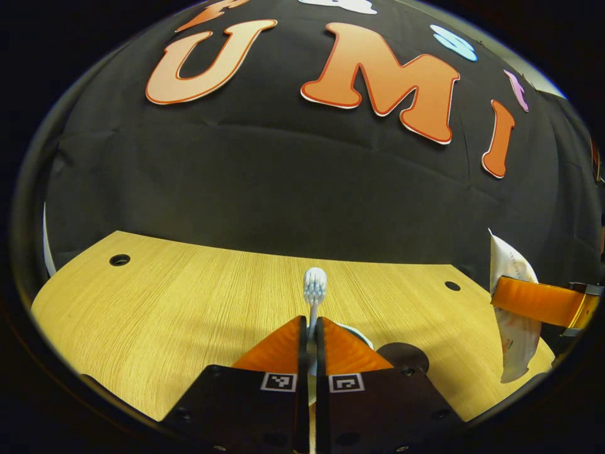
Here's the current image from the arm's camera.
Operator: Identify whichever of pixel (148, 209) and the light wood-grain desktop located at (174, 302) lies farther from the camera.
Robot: Pixel (148, 209).
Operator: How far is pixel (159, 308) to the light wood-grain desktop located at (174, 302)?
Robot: Around 3.1 centimetres.
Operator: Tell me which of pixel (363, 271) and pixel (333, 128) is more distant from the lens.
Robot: Pixel (363, 271).
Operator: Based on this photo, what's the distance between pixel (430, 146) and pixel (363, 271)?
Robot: Around 40.0 centimetres.
